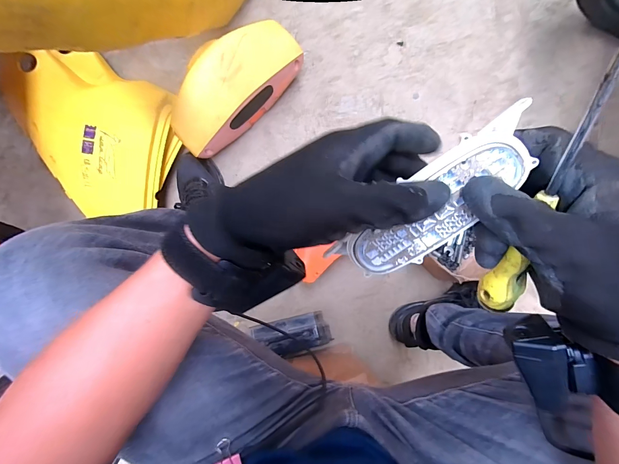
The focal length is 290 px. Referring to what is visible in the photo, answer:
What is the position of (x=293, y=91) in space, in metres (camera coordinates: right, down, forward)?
(-0.038, -0.325, 0.677)

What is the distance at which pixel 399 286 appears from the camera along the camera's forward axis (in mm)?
663

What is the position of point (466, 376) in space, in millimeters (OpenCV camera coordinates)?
(200, 184, 374)

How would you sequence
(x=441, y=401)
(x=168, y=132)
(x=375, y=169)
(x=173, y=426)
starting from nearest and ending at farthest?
(x=375, y=169), (x=173, y=426), (x=441, y=401), (x=168, y=132)

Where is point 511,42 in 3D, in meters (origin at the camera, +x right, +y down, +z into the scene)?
(0.465, -0.435, 0.676)

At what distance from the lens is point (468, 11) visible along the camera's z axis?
664 mm

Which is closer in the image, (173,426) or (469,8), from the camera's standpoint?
(173,426)

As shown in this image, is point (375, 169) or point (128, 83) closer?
point (375, 169)

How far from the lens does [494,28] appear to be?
26.35 inches

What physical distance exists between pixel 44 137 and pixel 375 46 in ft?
2.423

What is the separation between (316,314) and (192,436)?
409 millimetres

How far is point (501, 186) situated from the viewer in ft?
0.550

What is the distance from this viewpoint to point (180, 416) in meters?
0.278

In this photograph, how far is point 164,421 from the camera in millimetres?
270

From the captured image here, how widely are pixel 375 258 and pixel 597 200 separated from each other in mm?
126

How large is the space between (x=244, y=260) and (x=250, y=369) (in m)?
0.218

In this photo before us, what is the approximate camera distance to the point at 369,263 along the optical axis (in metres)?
0.217

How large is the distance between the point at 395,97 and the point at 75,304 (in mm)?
671

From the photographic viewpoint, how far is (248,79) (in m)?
0.558

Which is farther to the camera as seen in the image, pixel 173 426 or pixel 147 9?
pixel 147 9

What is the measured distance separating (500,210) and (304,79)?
624mm

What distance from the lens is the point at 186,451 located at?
0.933 ft

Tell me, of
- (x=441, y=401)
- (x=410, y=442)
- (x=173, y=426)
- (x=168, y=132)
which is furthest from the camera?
(x=168, y=132)
